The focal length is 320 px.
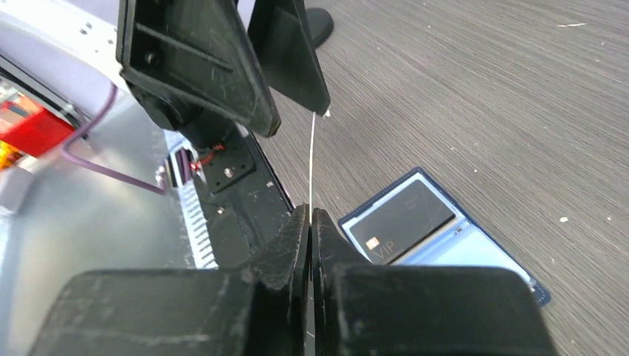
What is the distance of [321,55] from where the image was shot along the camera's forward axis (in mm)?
495

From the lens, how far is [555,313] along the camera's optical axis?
9.13 inches

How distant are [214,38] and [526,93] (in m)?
0.324

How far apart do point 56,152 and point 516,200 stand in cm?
80.3

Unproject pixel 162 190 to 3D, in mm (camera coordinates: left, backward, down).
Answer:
(222, -459, 16)

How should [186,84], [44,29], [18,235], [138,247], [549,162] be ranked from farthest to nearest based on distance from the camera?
[18,235] → [138,247] → [44,29] → [549,162] → [186,84]

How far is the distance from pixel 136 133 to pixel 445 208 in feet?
1.750

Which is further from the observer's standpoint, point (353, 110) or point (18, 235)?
point (18, 235)

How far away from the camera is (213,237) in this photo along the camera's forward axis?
1.252 ft

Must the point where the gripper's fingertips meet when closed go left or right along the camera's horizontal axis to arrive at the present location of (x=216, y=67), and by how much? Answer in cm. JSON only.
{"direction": "left", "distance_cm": 4.6}

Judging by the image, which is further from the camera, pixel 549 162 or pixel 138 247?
pixel 138 247

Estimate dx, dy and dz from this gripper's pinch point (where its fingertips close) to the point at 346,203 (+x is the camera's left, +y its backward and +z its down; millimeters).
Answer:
(-35, -195, 9)

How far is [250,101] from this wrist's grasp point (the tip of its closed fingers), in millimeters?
63

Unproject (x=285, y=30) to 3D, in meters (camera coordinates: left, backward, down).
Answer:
(0.020, -0.207, -0.096)

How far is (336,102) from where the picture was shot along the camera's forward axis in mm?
429

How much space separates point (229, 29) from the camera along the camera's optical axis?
0.482 feet

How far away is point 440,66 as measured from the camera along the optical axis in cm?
39.5

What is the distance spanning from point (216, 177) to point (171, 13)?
0.289 meters

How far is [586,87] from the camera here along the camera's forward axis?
1.023 feet

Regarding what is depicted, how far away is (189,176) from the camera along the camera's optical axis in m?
0.457

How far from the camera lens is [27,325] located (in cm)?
42.4

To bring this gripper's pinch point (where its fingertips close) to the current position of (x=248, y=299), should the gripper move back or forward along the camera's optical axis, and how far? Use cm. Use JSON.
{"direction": "back", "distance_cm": 11.6}

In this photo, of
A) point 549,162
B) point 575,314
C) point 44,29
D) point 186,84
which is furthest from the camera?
point 44,29

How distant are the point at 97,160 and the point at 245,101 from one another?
551 mm

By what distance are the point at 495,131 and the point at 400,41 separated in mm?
199

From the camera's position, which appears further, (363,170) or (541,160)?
(363,170)

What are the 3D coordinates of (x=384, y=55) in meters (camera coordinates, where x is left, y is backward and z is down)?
(-0.094, -0.443, -0.172)
